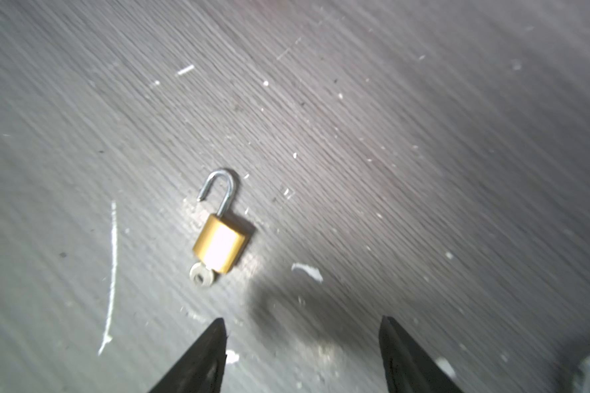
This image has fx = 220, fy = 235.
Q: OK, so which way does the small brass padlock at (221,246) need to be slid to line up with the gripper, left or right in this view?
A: right
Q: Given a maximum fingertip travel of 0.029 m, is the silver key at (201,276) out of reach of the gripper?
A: Yep
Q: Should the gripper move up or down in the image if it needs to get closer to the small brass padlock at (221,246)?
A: up
